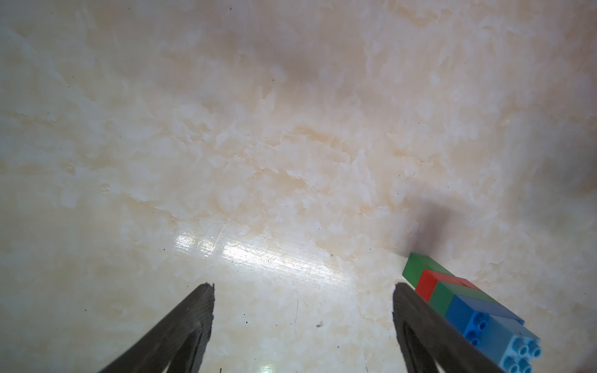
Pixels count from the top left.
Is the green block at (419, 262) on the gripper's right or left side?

I'm going with right.

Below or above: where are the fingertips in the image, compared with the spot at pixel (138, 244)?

The fingertips appear below the spot at pixel (138, 244) in the image.

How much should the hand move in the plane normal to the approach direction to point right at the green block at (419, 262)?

To line the gripper up with the green block at (419, 262) in its own frame, it should move 15 centimetres to the right and 11 centimetres down.

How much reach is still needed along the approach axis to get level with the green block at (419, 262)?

Estimated 12 centimetres.

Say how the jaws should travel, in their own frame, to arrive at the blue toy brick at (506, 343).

It's 16 centimetres to the right, 9 centimetres down and 3 centimetres forward.

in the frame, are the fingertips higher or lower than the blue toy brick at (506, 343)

In the frame, the fingertips appear higher than the blue toy brick at (506, 343).

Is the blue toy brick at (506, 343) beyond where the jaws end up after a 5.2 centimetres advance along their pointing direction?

No

